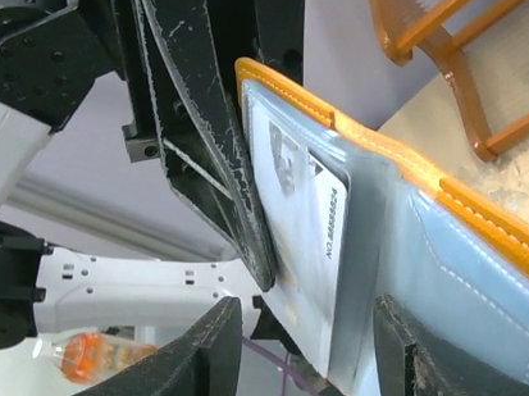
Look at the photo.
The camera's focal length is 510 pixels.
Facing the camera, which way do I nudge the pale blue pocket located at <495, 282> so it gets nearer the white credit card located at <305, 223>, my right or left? Right
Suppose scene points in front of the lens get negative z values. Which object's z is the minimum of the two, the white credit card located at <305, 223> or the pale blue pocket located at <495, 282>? The white credit card
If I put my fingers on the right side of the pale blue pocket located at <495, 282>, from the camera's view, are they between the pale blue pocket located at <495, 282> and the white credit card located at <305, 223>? No
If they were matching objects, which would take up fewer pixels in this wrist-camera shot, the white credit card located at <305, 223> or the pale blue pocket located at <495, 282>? The white credit card
